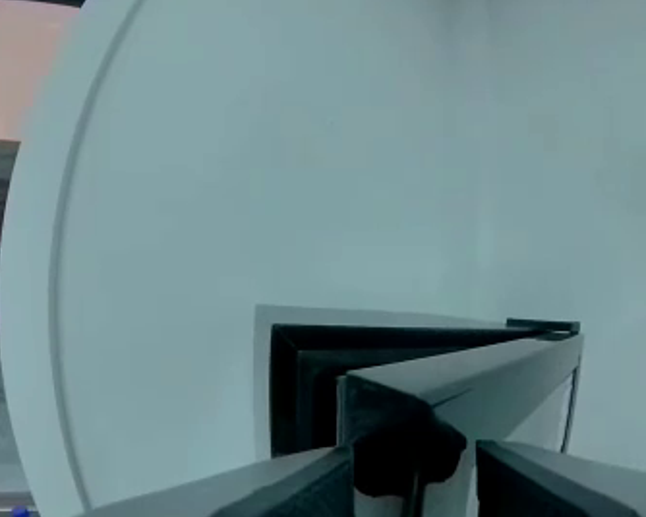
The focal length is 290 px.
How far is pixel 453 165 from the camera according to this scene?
84.4 centimetres

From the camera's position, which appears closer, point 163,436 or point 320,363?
point 320,363

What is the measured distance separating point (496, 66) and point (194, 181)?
0.962 meters

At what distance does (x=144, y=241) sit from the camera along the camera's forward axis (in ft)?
1.668

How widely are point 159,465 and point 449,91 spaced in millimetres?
1288

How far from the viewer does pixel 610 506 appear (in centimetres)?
3.0

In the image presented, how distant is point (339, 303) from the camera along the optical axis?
67.3 cm

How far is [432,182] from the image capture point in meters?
0.835

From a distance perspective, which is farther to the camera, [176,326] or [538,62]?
[538,62]

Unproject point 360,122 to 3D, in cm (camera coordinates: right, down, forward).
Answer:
(8.3, -34.7, 72.2)

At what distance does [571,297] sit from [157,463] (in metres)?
0.981

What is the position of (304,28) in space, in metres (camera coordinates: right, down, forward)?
(-0.075, -0.566, 0.655)

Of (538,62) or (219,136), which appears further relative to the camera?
(538,62)

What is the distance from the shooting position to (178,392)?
507 millimetres

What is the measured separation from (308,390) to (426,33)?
3.762 ft

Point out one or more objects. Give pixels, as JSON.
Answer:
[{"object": "fridge door", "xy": [511, 388]}]

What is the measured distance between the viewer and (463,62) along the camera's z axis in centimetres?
87.1

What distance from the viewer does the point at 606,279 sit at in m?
0.477
